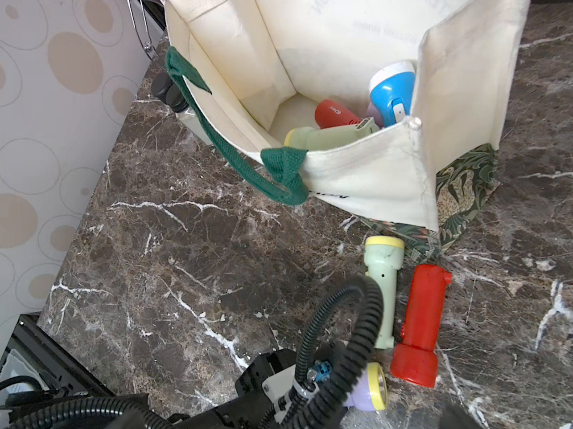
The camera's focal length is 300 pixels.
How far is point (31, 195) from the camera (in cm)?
62.1
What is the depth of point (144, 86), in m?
0.681
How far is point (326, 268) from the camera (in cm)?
41.3
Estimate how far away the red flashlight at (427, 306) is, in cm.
29.7
